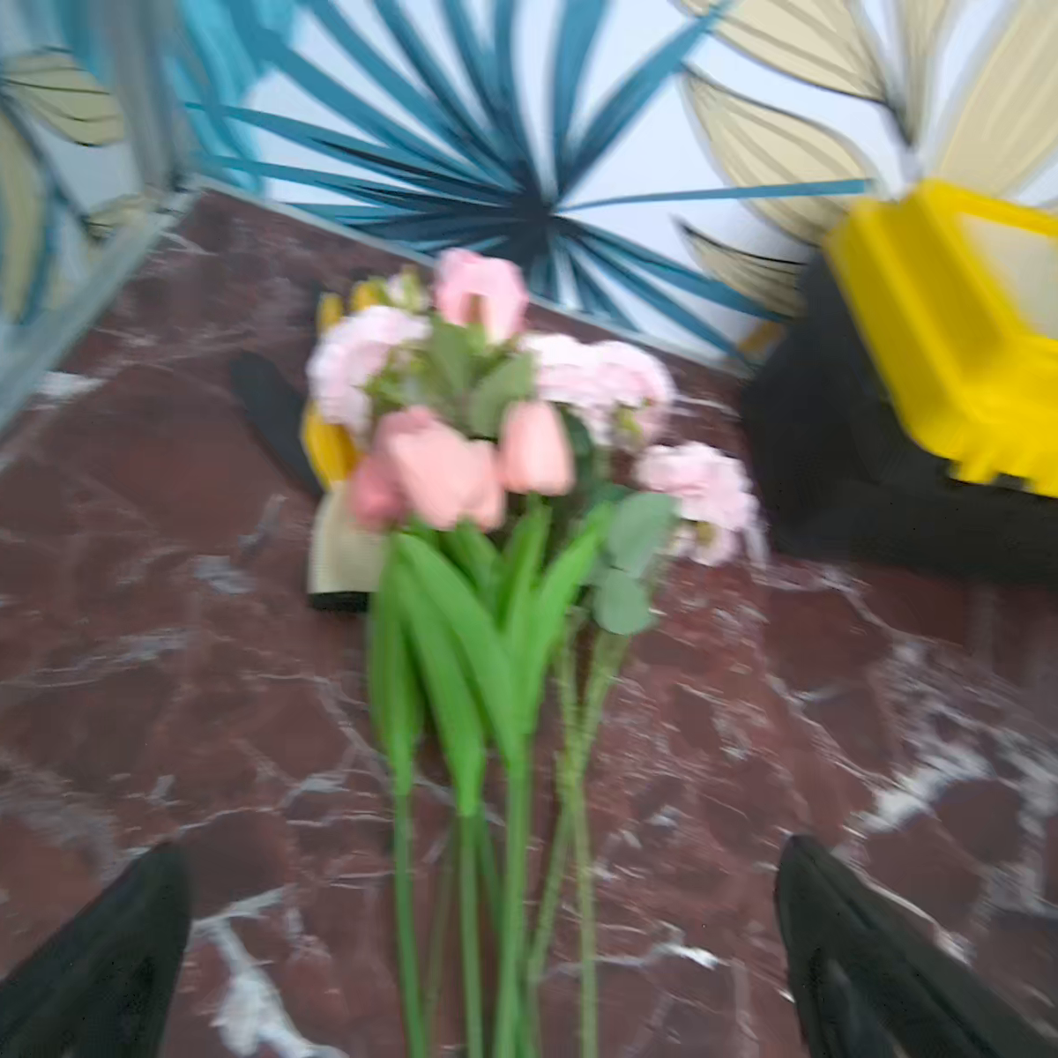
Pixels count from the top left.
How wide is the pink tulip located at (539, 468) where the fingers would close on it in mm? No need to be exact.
34
